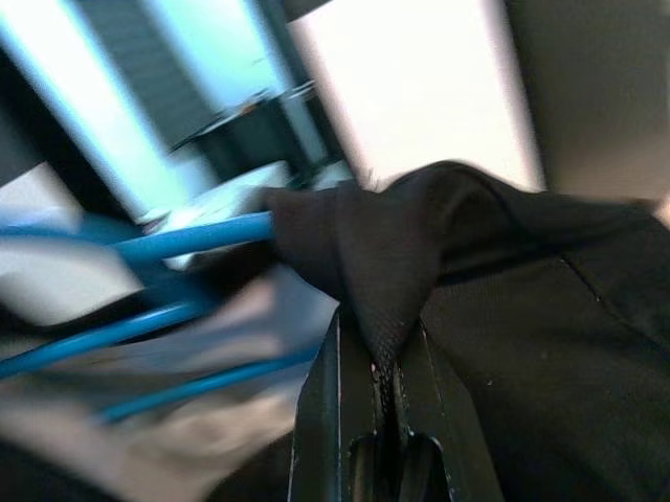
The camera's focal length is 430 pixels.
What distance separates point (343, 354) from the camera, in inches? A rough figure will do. About 3 inches
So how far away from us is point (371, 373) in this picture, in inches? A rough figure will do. About 3 inches
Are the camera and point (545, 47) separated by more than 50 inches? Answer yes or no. No
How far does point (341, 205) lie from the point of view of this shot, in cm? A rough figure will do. About 10 centimeters
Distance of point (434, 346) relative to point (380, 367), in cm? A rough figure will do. About 1 centimeter
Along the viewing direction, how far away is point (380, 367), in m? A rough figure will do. About 0.07 meters
